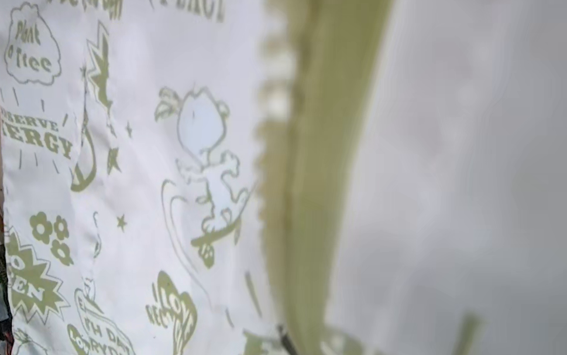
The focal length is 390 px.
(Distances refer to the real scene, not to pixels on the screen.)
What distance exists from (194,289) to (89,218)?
0.072m

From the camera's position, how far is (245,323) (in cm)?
12.4

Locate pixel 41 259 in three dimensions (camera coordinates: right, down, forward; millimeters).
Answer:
(-136, 43, 228)

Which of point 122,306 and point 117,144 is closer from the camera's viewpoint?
point 117,144

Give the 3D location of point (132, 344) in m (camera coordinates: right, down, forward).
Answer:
(-0.068, 0.071, 0.180)

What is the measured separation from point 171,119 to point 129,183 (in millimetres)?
39

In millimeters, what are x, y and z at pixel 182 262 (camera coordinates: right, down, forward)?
(-35, 28, 141)

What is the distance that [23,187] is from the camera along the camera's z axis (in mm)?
223

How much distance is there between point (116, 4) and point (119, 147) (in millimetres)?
47

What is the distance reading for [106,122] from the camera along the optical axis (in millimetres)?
157

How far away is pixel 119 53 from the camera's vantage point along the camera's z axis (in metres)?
0.143

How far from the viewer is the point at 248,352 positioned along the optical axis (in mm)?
126

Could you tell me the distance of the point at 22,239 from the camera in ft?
0.786

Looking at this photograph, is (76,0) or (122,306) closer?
(76,0)

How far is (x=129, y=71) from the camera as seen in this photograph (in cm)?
14.1

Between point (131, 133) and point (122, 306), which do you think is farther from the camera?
point (122, 306)

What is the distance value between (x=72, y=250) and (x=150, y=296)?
6.6 centimetres

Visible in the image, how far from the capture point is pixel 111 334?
19.1cm

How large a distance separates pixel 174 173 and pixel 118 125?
0.036 meters

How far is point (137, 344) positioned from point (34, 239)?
9.8 cm

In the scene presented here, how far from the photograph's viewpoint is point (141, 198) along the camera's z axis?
0.150m
